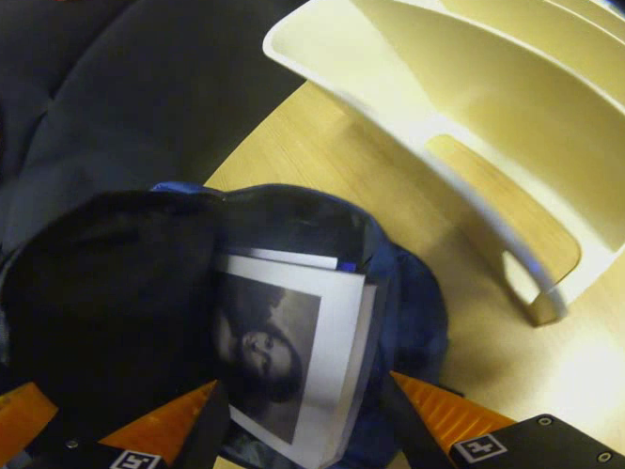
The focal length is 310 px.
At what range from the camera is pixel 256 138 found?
18.11 inches

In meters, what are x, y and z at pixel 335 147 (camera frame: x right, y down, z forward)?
(0.028, -0.119, 0.350)

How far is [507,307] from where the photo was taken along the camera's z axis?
0.203m

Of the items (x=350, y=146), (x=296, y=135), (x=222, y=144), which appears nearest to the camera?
(x=350, y=146)

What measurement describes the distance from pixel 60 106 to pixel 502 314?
0.548 meters

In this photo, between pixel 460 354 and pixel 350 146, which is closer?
pixel 460 354

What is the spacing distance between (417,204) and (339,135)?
0.478 ft

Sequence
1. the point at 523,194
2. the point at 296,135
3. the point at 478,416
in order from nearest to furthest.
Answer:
the point at 478,416 → the point at 523,194 → the point at 296,135

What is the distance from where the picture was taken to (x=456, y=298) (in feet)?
0.755

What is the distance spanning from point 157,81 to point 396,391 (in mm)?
442

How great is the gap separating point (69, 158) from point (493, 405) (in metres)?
0.602

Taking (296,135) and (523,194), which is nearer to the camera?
(523,194)

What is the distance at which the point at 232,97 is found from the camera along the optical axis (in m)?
0.400

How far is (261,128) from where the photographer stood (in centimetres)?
45.9

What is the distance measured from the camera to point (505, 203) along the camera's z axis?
20.8cm

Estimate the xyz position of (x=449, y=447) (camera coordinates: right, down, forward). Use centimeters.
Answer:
(4.6, 7.4, 6.5)

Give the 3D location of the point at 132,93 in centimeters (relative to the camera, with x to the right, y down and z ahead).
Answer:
(-23.1, -22.0, 30.8)

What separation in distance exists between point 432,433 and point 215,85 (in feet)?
1.533

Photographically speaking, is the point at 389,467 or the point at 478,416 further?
the point at 389,467

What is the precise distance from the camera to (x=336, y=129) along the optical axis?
35.7cm

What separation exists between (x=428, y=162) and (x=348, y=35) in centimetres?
13.5

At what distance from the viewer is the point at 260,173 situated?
0.418 m

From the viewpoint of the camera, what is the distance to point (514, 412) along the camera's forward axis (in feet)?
0.511
